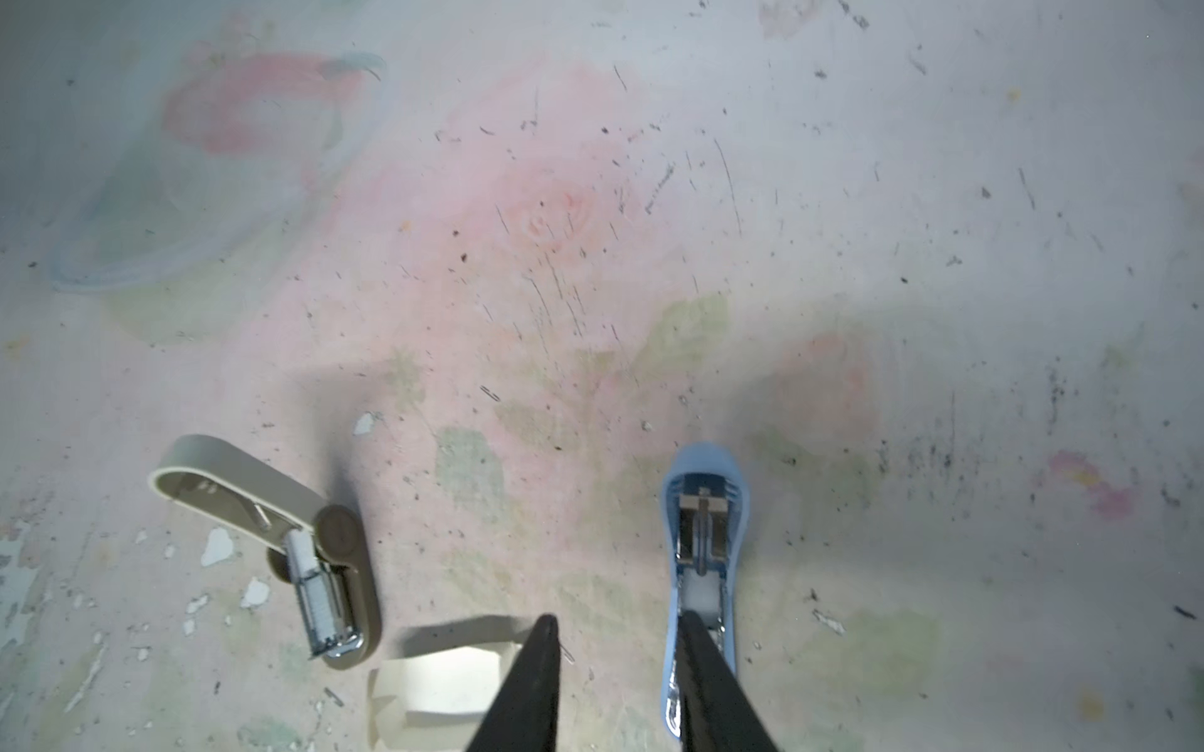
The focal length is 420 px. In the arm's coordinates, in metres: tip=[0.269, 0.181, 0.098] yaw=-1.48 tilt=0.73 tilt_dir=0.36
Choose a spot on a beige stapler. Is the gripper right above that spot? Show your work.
Beige stapler: at (311, 534)
Where the gripper would land: (658, 573)
Gap right in the image ≈ -0.151 m
Gap up in the image ≈ 0.016 m
Image right, in the arm's axes = (cos(yaw), sin(yaw)) = (cos(-1.48), sin(-1.48)) = (0.091, -0.996)
Image up, in the arm's axes = (-sin(yaw), cos(yaw)) = (0.996, 0.091)
Move = gap right × image right + gap up × image up = -0.151 × (0.091, -0.996) + 0.016 × (0.996, 0.091) = (0.002, 0.152) m
New position = tip + move = (0.269, 0.181) + (0.002, 0.152) = (0.271, 0.333) m
Length of the move = √(0.002² + 0.152²) = 0.152 m
Lined up (within 0.02 m)? 0.152 ≥ 0.02, so no
